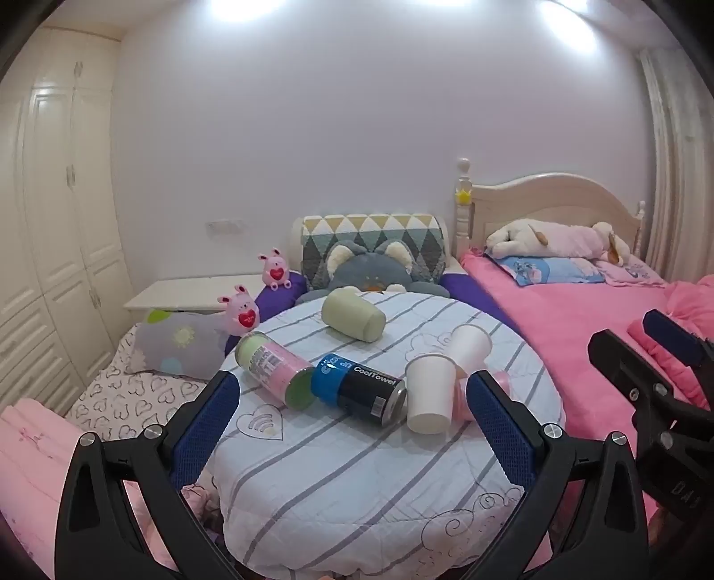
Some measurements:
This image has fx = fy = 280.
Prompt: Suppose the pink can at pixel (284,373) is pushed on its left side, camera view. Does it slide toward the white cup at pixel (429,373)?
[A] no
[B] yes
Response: [B] yes

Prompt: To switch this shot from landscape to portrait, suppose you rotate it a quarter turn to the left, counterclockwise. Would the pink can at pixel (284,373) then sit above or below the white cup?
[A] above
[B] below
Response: [B] below

